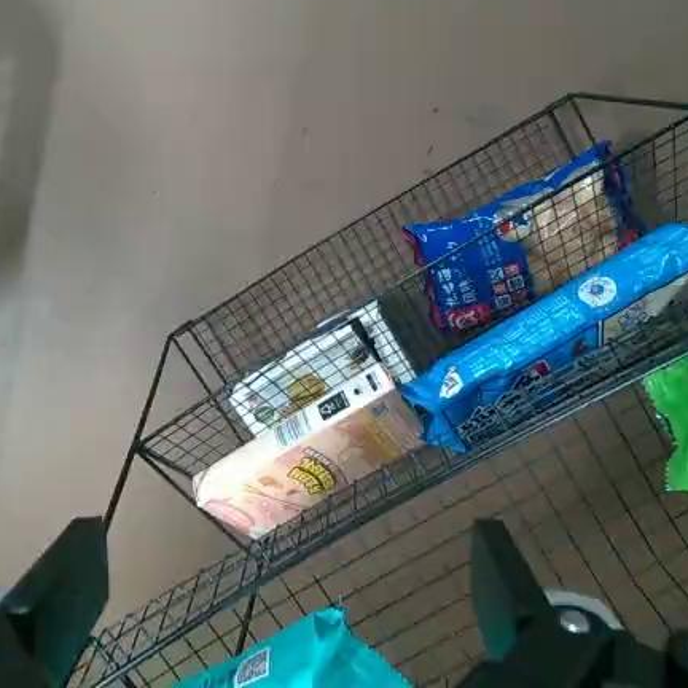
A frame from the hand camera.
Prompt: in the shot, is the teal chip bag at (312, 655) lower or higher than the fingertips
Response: lower

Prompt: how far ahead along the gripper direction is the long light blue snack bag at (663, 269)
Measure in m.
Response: 0.233 m

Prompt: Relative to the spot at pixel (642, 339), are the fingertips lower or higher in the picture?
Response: lower

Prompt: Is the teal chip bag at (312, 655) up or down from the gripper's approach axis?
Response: down

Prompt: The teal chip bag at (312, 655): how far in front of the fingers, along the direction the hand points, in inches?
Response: 2.9 in

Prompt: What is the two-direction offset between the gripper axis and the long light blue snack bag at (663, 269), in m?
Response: right 0.216 m; up 0.052 m

